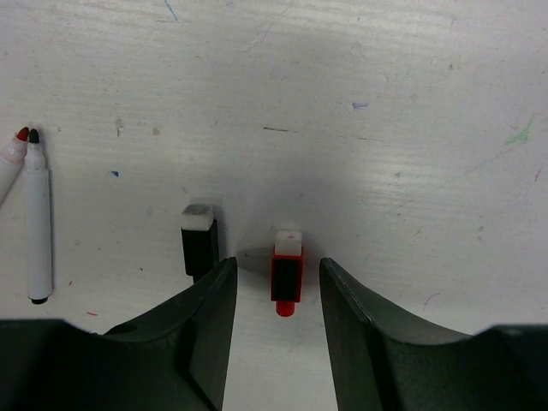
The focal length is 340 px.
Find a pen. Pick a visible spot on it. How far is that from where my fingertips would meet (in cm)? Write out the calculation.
Where the fingertips would meet: at (277, 251), depth ≈ 14.9 cm
Pen: at (35, 170), depth ≈ 14.0 cm
Forward = object depth − fingertip depth = 14.0 − 14.9 = -0.9 cm
Right of the fingertips ≈ -10.2 cm
Down from the fingertips ≈ -3.5 cm
Total distance = √(forward² + right² + down²) = √((-0.9)² + (-10.2)² + (-3.5)²) = 10.8 cm
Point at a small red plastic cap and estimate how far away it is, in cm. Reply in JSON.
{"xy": [284, 307], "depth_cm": 15.4}
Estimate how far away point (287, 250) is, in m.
0.14
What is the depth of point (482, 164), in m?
0.13
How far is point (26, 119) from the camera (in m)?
0.14
